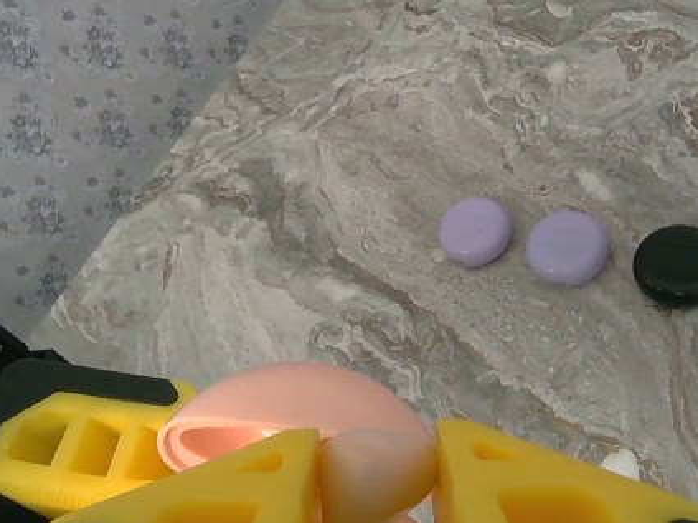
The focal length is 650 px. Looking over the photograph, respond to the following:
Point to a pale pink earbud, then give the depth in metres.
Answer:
(380, 472), 0.089 metres

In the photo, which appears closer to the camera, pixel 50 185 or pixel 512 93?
pixel 512 93

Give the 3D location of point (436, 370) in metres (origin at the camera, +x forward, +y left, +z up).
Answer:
(0.414, -0.056, -0.068)

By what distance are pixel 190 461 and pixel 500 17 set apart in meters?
0.518

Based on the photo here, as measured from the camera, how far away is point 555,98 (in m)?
0.469

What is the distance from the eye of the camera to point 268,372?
0.362 feet

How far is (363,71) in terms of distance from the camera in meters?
0.591

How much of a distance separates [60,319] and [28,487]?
551 mm

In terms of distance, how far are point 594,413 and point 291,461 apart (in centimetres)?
31.4

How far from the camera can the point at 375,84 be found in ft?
1.884

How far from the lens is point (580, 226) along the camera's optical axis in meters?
0.390

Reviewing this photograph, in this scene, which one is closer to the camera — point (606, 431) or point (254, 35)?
point (606, 431)

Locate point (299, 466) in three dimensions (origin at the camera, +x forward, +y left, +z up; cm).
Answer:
(8.0, 0.6, -2.4)

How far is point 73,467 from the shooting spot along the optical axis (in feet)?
0.411

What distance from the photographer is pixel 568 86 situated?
0.468m

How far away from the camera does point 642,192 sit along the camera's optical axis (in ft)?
1.313

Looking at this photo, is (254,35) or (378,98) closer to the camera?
(378,98)

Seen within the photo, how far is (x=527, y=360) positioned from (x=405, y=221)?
0.475 ft
